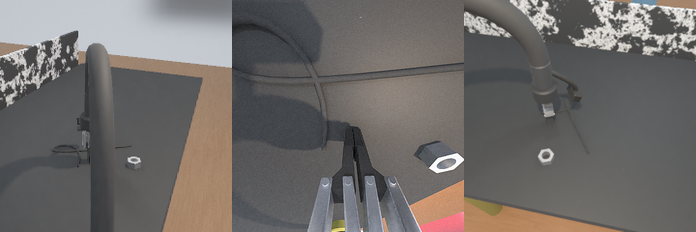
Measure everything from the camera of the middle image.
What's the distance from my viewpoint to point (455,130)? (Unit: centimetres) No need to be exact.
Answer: 12 centimetres
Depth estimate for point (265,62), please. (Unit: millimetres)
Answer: 78 millimetres
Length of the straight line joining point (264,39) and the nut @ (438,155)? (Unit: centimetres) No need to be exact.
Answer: 23 centimetres
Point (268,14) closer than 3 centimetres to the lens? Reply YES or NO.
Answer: NO
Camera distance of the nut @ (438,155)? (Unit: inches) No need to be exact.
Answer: 4 inches
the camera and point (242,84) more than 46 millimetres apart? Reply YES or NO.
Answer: YES
